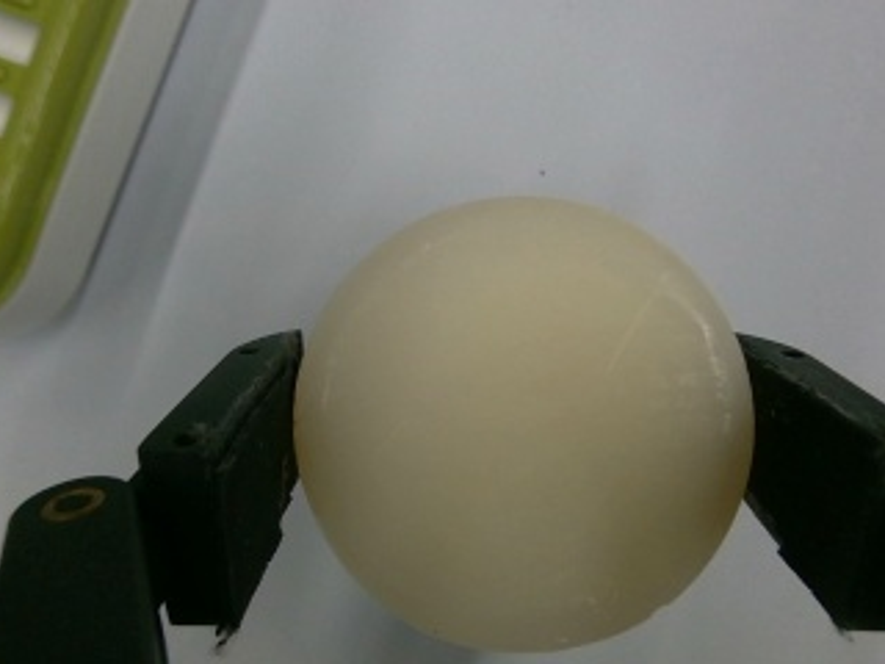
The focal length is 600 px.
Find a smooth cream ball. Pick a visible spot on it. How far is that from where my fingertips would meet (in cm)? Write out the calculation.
Where the fingertips would meet: pixel (510, 372), depth ≈ 11.4 cm
Smooth cream ball: pixel (526, 394), depth ≈ 7.5 cm
Ahead = object depth − fingertip depth = 7.5 − 11.4 = -3.9 cm
Right of the fingertips ≈ -0.1 cm
Down from the fingertips ≈ 0.0 cm
Straight-line distance = √(ahead² + right² + down²) = √((-3.9)² + (-0.1)² + 0.0²) = 3.9 cm
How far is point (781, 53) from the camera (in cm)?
15.1
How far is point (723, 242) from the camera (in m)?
0.149
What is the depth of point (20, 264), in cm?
11.2
